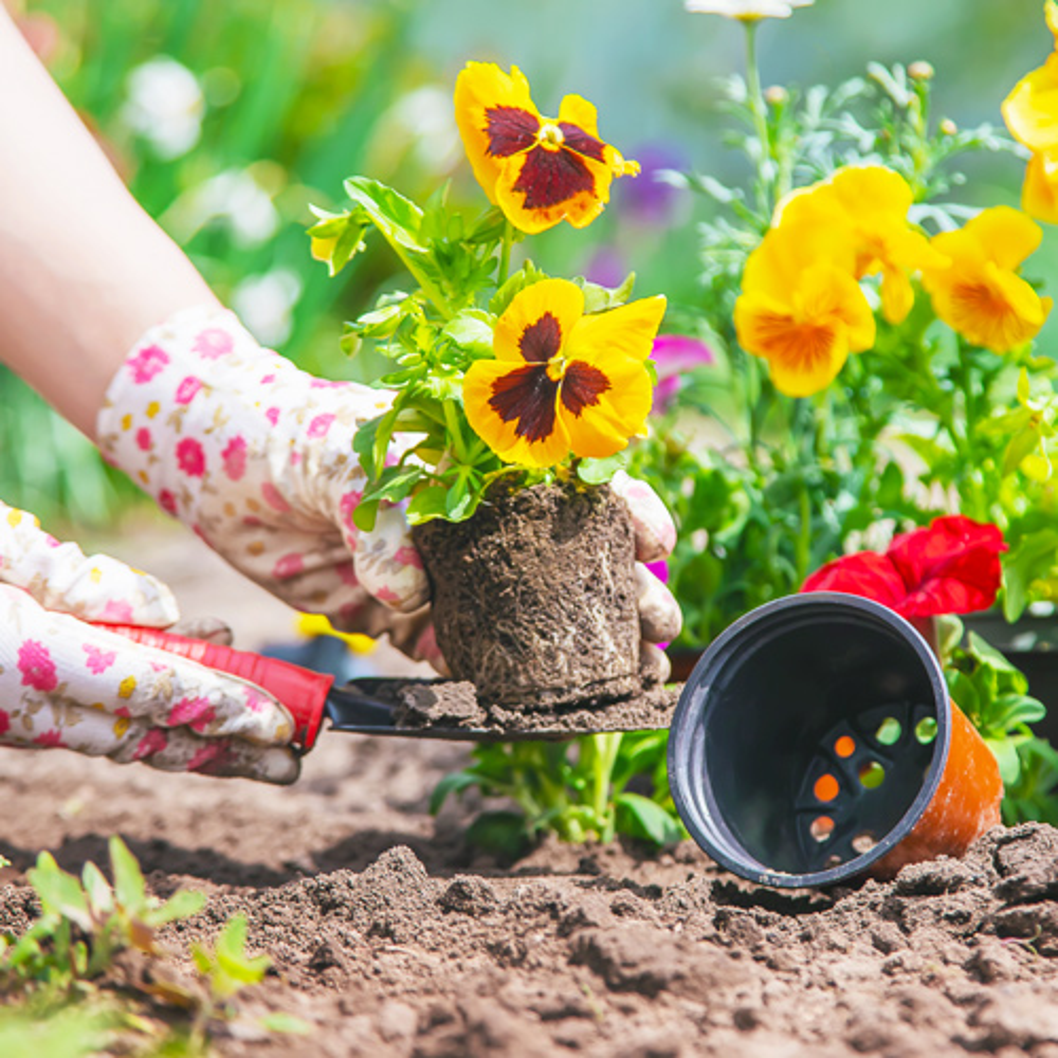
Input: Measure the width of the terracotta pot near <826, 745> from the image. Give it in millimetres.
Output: 91
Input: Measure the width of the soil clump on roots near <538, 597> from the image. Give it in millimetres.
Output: 66
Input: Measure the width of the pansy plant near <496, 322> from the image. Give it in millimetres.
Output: 105
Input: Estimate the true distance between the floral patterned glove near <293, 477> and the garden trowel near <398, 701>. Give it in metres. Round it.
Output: 0.09
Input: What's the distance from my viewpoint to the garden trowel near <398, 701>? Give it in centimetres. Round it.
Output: 57
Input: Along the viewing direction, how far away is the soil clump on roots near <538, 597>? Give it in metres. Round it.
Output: 0.55
